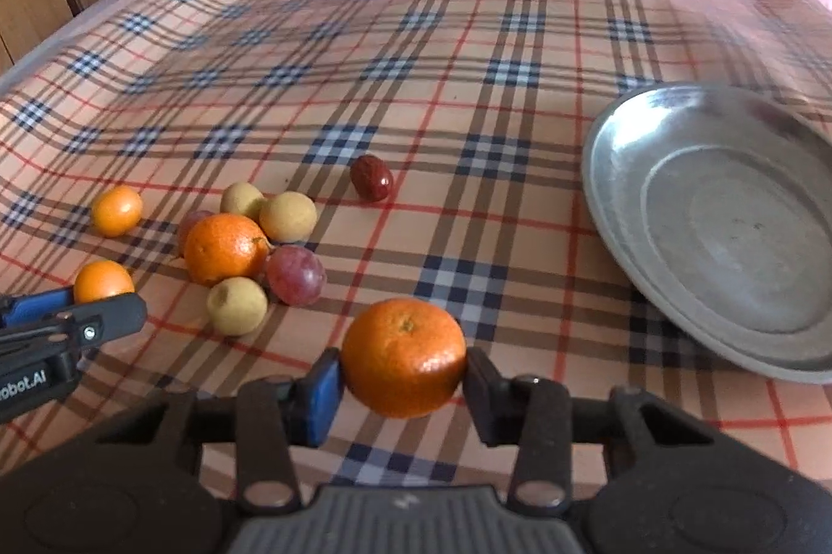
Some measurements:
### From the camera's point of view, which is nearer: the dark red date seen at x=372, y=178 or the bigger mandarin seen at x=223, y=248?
the bigger mandarin

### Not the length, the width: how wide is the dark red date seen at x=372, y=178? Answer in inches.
0.8 in

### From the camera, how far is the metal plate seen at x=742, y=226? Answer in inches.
8.2 in

